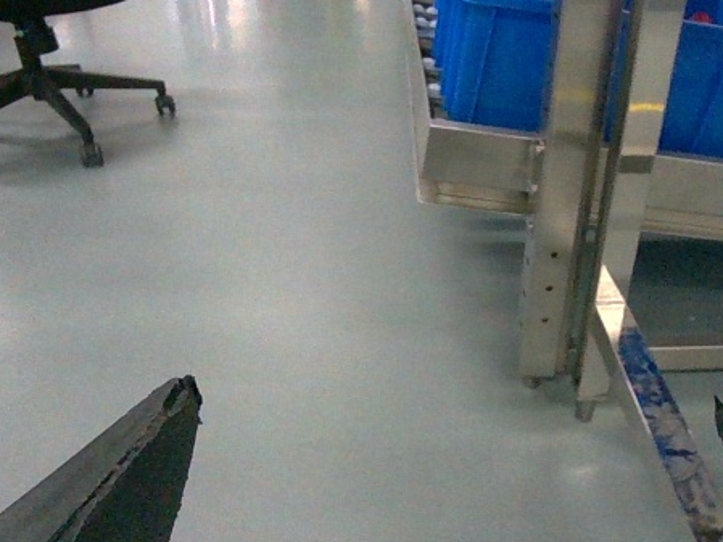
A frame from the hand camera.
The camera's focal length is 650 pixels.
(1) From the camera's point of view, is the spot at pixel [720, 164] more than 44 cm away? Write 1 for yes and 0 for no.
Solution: 1
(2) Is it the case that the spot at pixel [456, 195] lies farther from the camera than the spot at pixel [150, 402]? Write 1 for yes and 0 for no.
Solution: 1
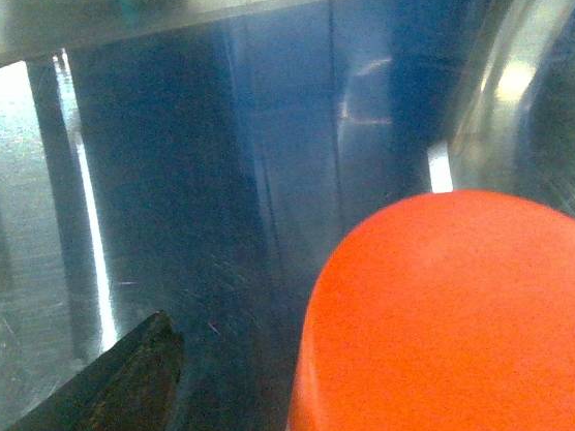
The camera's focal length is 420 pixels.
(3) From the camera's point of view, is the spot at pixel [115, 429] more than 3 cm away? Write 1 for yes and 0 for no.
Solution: 1
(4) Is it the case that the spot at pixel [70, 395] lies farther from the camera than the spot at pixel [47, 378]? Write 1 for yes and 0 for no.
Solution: 0
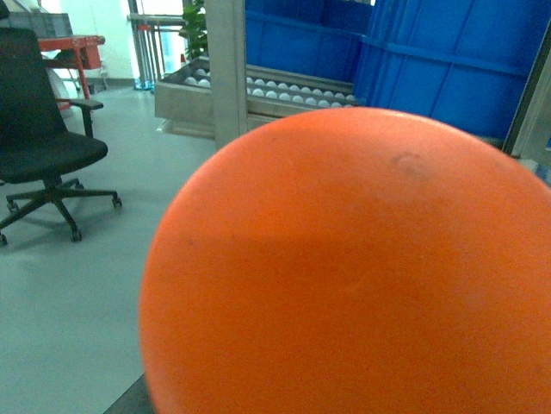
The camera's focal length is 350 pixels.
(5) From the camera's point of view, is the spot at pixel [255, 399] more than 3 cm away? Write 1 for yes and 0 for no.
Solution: 1
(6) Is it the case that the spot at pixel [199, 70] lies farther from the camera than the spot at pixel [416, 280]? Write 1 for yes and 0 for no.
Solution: 1
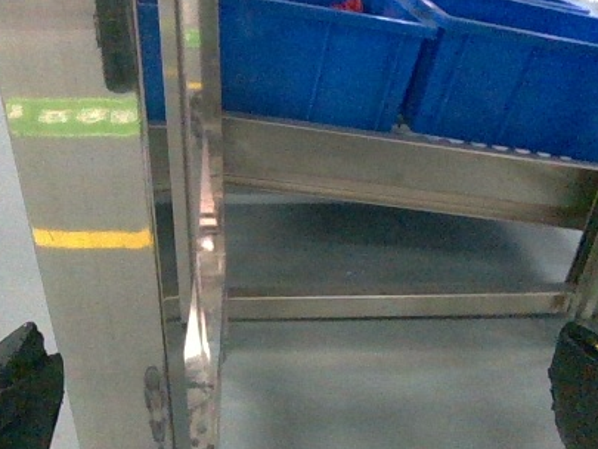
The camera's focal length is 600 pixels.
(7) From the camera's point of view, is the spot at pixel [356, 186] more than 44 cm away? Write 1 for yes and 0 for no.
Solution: 1
